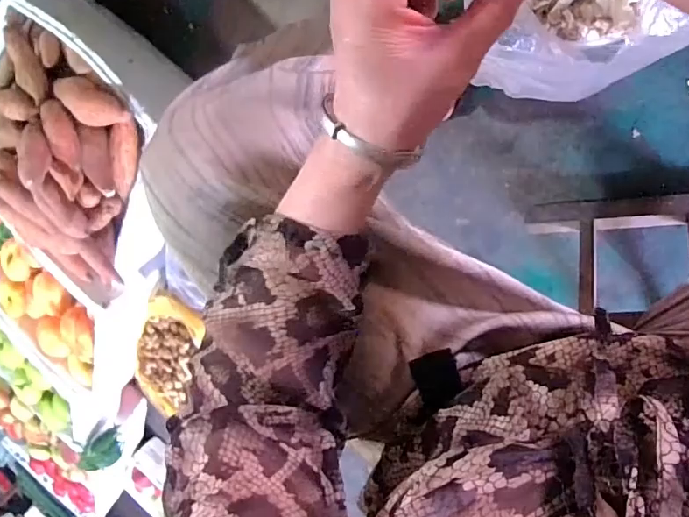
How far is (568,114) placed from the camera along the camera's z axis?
0.636 metres

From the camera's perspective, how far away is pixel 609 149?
2.055 feet

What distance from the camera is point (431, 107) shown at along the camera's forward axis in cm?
23.7

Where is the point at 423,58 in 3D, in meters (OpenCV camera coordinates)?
(0.033, -0.087, 0.222)

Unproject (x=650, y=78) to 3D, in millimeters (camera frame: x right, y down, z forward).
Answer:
(375, -222, 563)

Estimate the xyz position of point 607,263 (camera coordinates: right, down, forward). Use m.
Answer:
(0.357, 0.013, 0.677)

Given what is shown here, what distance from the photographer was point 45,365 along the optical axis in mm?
1058

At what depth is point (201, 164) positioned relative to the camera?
33.2cm

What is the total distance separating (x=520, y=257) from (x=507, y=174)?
124 mm

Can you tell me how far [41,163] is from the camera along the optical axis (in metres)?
0.652

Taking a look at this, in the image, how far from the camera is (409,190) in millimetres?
789

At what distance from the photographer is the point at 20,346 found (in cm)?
105.8

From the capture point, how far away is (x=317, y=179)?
10.82 inches

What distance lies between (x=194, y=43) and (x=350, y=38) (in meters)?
0.775
